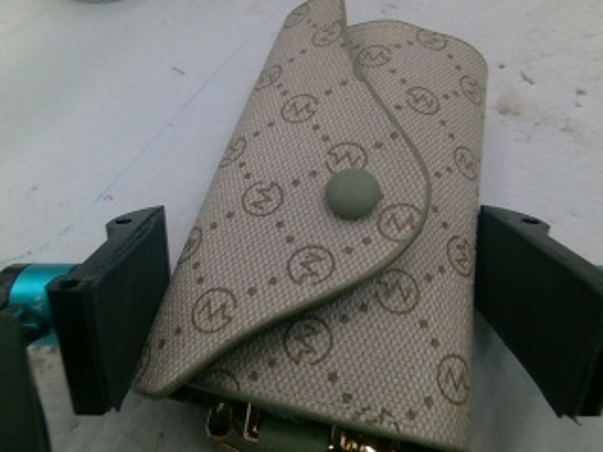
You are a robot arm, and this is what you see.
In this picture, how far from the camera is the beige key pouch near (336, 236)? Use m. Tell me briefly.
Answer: The beige key pouch near (336, 236) lies at roughly 0.075 meters from the camera.
